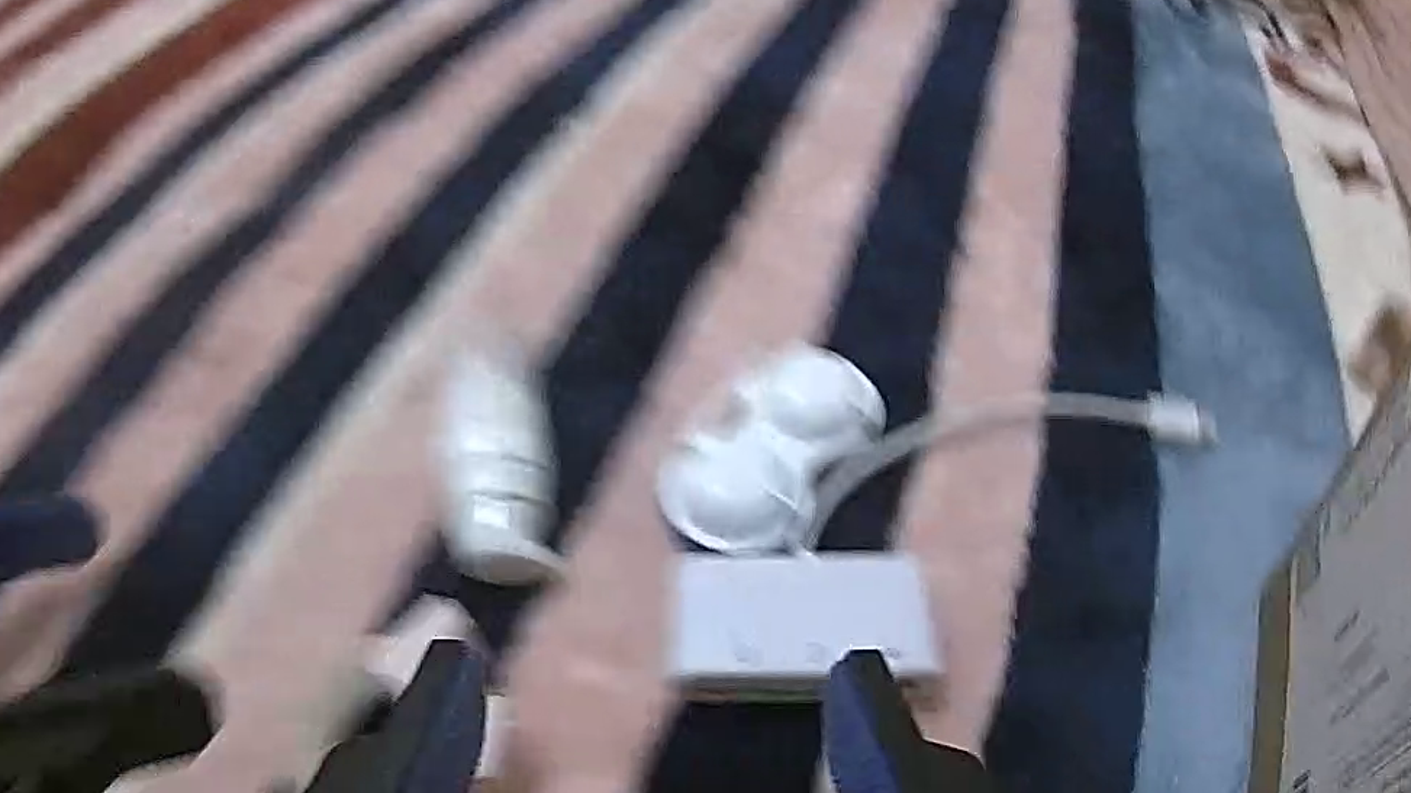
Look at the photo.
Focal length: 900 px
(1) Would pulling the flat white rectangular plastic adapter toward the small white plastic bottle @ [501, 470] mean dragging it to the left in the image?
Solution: yes
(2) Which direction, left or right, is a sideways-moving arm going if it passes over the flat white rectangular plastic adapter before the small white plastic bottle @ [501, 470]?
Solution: left
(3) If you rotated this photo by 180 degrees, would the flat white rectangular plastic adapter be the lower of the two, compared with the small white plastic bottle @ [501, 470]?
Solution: no
